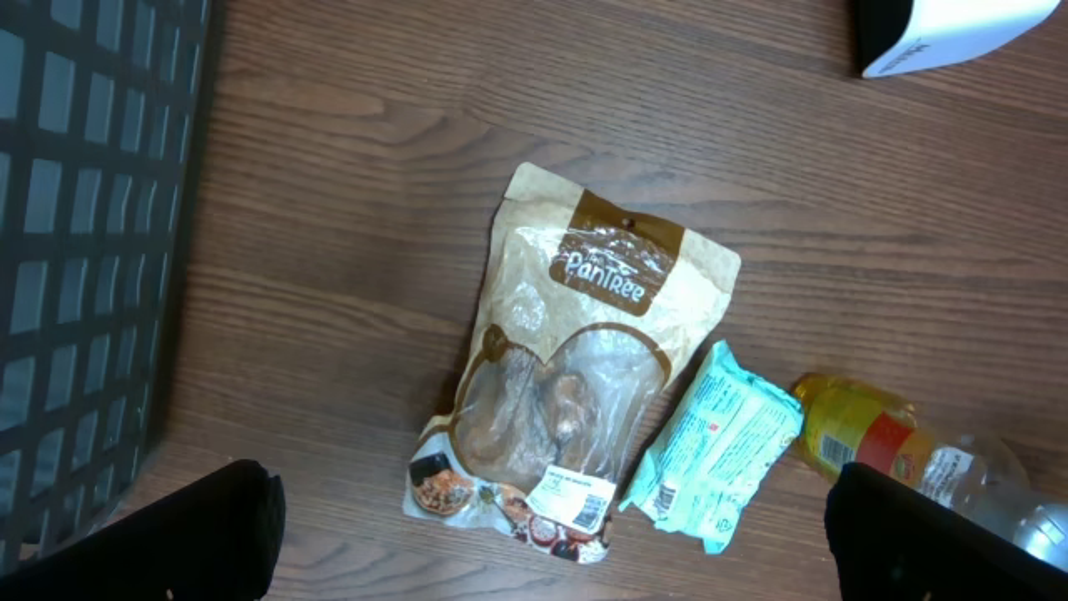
1. If you had to point to where the white barcode scanner isn't, would you point right or left of centre?
Left
2. Coming at the white barcode scanner from the side opposite the teal packet located at 731,428: is that the right or left in the camera image?
Right
3. From the camera's own point of view, is the teal packet located at 731,428 toward its left or right?
Right
